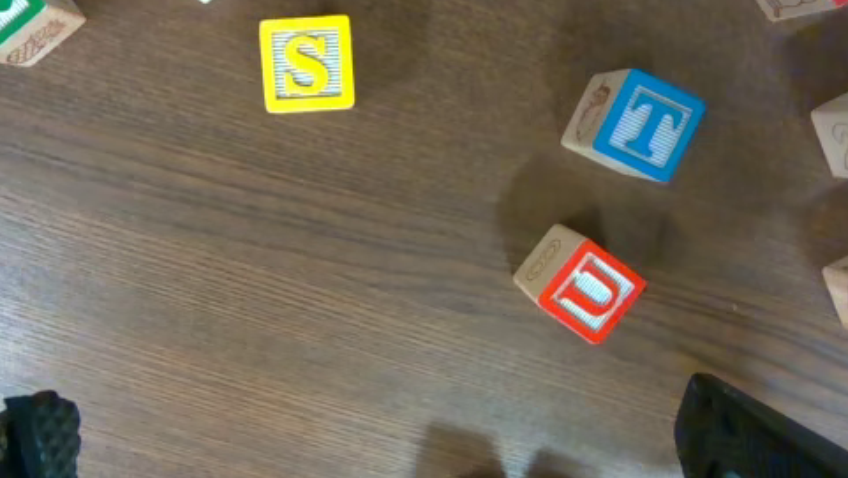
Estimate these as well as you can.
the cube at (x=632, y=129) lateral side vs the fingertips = right
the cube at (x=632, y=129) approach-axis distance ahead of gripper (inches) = 4.7
